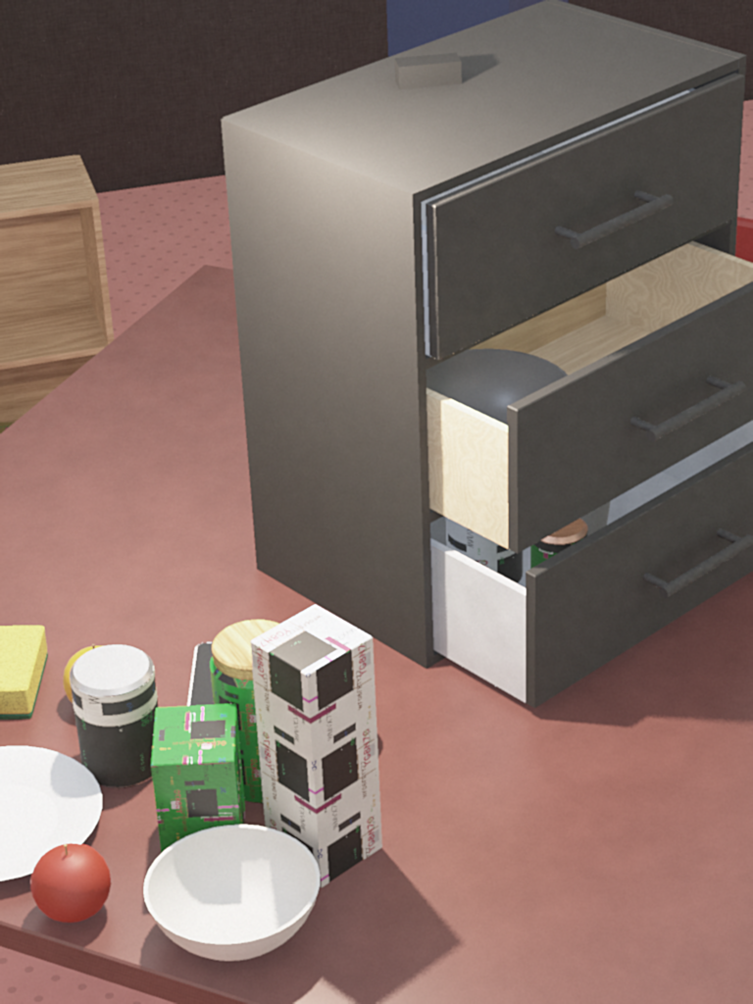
camera depth of the bowl at column 232, row 890 (metres): 1.80
the box at column 196, row 771 distance from lens (metres): 1.78
nearer the camera, point column 426, row 575 or point column 241, row 498: point column 426, row 575
the can at column 115, row 714 distance to camera (metres): 1.89
point column 91, row 228 distance from lens (metres): 3.39
